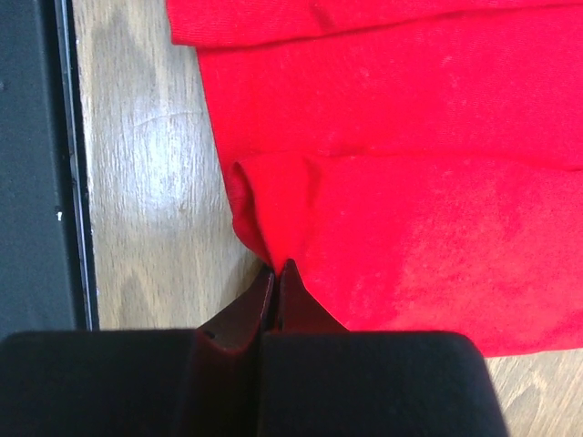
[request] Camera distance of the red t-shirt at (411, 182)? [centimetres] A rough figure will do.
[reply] 16 cm
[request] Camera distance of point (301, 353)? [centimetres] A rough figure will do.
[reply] 3 cm
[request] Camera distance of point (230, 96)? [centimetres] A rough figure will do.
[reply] 14 cm
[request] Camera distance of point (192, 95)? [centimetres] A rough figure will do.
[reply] 14 cm
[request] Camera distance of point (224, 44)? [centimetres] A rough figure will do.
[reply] 13 cm
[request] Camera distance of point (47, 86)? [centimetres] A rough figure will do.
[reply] 13 cm
